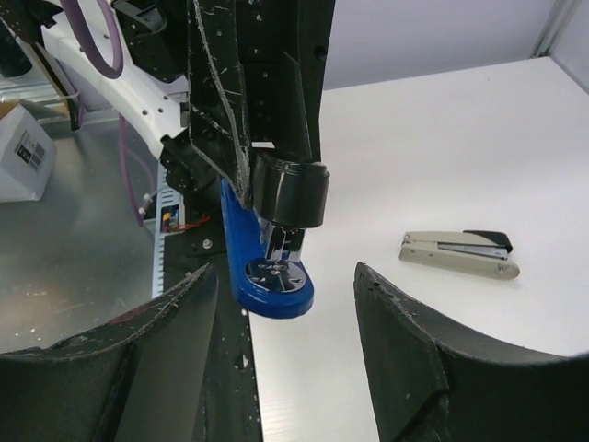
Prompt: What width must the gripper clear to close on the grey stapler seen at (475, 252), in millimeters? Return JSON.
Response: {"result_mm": 58}

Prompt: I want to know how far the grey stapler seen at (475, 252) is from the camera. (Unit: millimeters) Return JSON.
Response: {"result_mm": 489}

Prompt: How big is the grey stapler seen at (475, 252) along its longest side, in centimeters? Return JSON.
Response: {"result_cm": 13.8}

